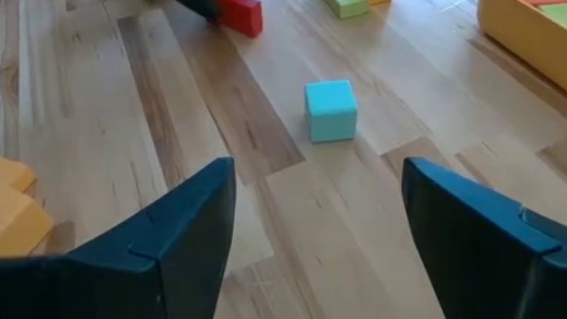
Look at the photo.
Need to align with the red-orange block at (242, 12): what's my horizontal and vertical correction? Report lengths in cm. -> 4.7 centimeters left, 0.5 centimeters up
Does the small teal cube at (332, 108) appear on the left or right relative to the tool tip? -> Right
Quick check: fingertips to the red-orange block at (242, 12), along the approach axis, how far? Report lengths in cm. -> ~26.0 centimeters
How much farther forward along the gripper's axis is the small teal cube at (332, 108) than the fingertips? Report lengths in cm. -> ~14.5 centimeters
